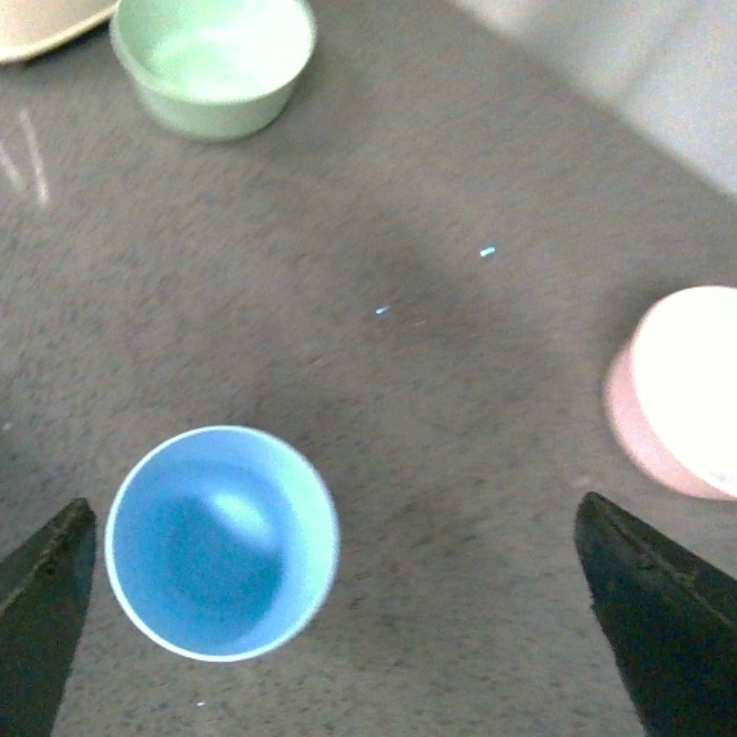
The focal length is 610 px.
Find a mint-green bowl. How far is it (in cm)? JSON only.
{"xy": [212, 65], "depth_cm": 41.9}
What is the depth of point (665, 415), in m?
0.35
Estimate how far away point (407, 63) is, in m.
0.45
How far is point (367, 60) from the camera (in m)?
0.44
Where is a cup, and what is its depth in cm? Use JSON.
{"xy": [223, 541], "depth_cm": 29.0}
